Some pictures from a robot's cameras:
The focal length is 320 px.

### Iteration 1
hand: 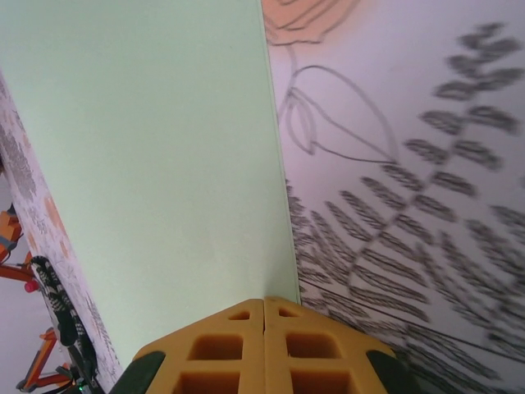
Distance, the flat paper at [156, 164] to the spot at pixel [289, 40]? The distance separating the flat paper at [156, 164] and the spot at pixel [289, 40] is roughly 2.6 inches.
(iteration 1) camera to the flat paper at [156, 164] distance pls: The distance from the camera to the flat paper at [156, 164] comes out to 4.3 inches.

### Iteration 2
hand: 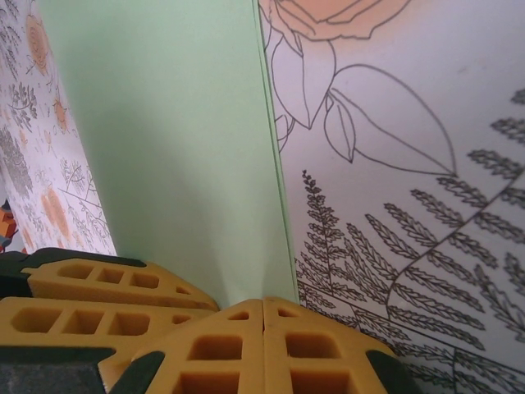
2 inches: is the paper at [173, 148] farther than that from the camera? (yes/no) yes
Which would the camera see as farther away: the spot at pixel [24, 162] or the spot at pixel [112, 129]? Of the spot at pixel [24, 162] and the spot at pixel [112, 129], the more remote from the camera is the spot at pixel [24, 162].
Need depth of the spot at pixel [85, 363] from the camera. The distance from the camera to the spot at pixel [85, 363] comes out to 2.9 inches.

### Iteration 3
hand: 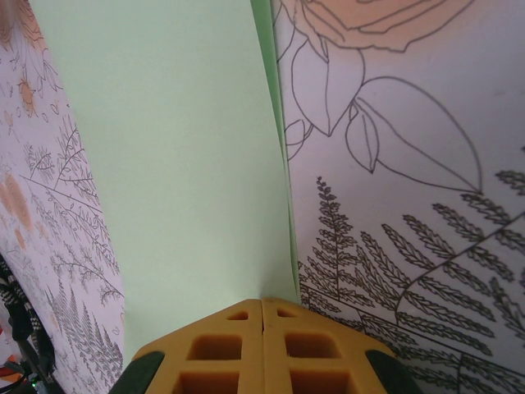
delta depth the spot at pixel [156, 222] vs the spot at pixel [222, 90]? The range offset of the spot at pixel [156, 222] beyond the spot at pixel [222, 90] is 1.6 inches.
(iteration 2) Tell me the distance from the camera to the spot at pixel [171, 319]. From the look of it, the spot at pixel [171, 319] is 3.8 inches from the camera.

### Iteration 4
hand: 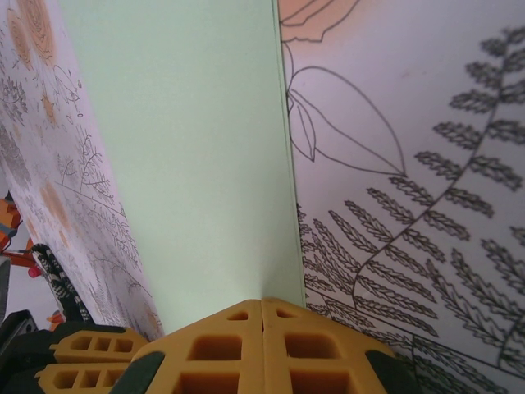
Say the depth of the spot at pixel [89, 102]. The spot at pixel [89, 102] is at a depth of 5.3 inches.

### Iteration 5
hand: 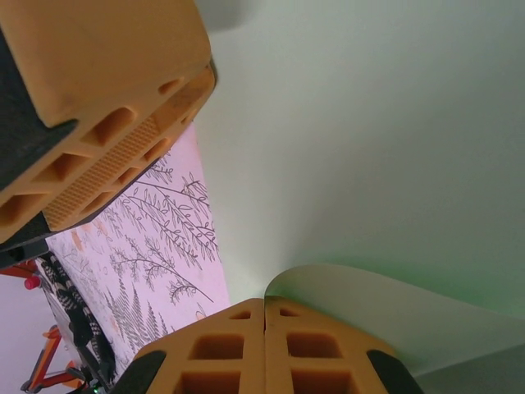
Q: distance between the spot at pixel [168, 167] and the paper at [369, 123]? The spot at pixel [168, 167] and the paper at [369, 123] sit about 3.3 inches from each other.
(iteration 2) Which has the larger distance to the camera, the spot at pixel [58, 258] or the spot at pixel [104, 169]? Of the spot at pixel [58, 258] and the spot at pixel [104, 169], the more distant from the viewpoint is the spot at pixel [104, 169].

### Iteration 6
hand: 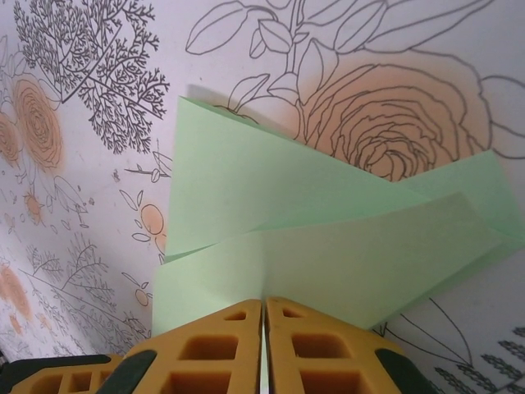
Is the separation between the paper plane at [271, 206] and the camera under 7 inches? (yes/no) yes
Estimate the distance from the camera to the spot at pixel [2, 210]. Along the camera's viewing axis, the spot at pixel [2, 210] is 8.1 inches out.
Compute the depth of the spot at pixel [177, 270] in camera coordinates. The camera is separated from the spot at pixel [177, 270] by 4.4 inches.
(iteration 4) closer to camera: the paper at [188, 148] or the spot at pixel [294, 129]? Comparing the paper at [188, 148] and the spot at pixel [294, 129], the smaller distance from the camera belongs to the spot at pixel [294, 129].
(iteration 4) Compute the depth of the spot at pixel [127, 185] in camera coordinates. Along the camera's viewing axis, the spot at pixel [127, 185] is 5.4 inches out.
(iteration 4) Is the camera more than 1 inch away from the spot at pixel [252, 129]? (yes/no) yes
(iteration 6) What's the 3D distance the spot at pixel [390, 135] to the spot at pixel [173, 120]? A string stretched from the spot at pixel [390, 135] to the spot at pixel [173, 120] would measure 2.4 inches.
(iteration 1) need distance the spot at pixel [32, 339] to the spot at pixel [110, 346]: The actual distance between the spot at pixel [32, 339] and the spot at pixel [110, 346] is close to 21.3 inches.
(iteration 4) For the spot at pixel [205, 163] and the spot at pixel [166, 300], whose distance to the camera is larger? In terms of distance to the camera, between the spot at pixel [205, 163] and the spot at pixel [166, 300] the larger belongs to the spot at pixel [166, 300].
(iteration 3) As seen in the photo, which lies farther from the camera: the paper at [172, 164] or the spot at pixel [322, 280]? As for the paper at [172, 164] and the spot at pixel [322, 280], the farther away is the paper at [172, 164].
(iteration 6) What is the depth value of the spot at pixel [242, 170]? The estimated depth of the spot at pixel [242, 170] from the camera is 3.2 inches.
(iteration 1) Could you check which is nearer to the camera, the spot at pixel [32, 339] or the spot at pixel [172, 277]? Depth-wise, of the spot at pixel [32, 339] and the spot at pixel [172, 277], the nearer is the spot at pixel [172, 277].
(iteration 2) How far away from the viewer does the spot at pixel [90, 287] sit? Measured from the camera, the spot at pixel [90, 287] is 4.1 inches away.
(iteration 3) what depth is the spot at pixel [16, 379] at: The camera is separated from the spot at pixel [16, 379] by 18.2 inches.
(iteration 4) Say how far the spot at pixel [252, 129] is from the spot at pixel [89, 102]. From the spot at pixel [252, 129] to the spot at pixel [89, 102] it is 3.8 inches.
